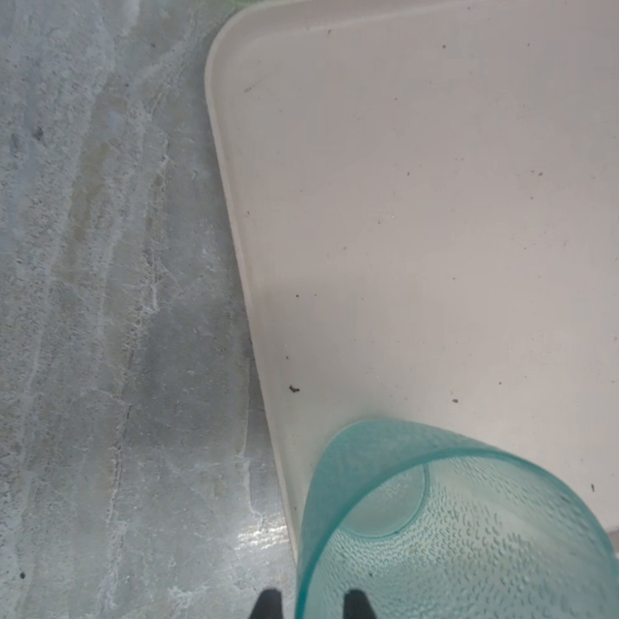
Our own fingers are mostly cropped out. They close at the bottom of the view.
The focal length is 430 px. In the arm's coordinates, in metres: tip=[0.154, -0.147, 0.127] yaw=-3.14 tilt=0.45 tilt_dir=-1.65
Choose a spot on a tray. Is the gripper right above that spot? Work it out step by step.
Tray: at (574, 241)
Going straight down, the gripper lands at: (303, 471)
Error right in the image ≈ 0.136 m
Error up in the image ≈ 0.107 m
Image right, in the arm's axes = (cos(yaw), sin(yaw)) = (cos(-3.14), sin(-3.14)) = (-1.000, -0.002)
Image up, in the arm's axes = (-sin(yaw), cos(yaw)) = (0.002, -1.000)
Move = error right * image right + error up * image up = 0.136 * (-1.000, -0.002) + 0.107 * (0.002, -1.000) = (-0.136, -0.107) m
Target = tip + move = (0.154, -0.147) + (-0.136, -0.107) = (0.018, -0.254) m
Length of the move = sqrt((-0.136)^2 + (-0.107)^2) = 0.173 m
Lined up (within 0.02 m)? 0.173 >= 0.02, so no
